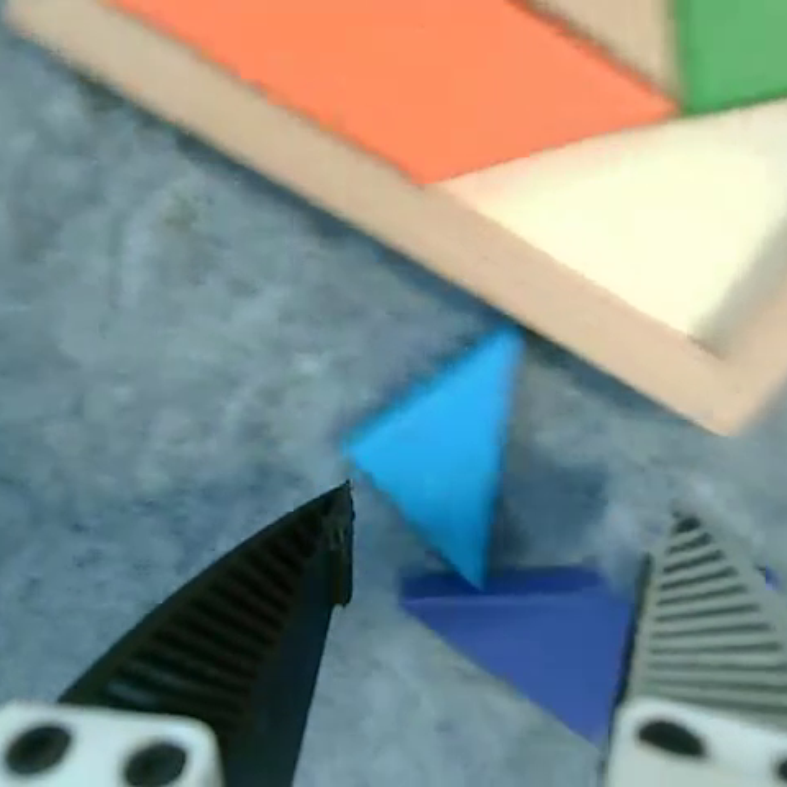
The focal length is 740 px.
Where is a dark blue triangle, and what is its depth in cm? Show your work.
Position in the image: (535, 630)
Edges: (492, 674), (567, 567)
Size in pixels = sqrt((567 - 492)^2 + (674 - 567)^2) = 131 px
Physical size ≈ 2.6 cm
Distance = focal length * physical size / size in pixels = 740 * 2.6 / 131 = 14.7 cm
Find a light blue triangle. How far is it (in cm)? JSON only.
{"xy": [448, 458], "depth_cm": 12.7}
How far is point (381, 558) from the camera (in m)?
0.144
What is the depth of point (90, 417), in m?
0.137
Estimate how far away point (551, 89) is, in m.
0.102
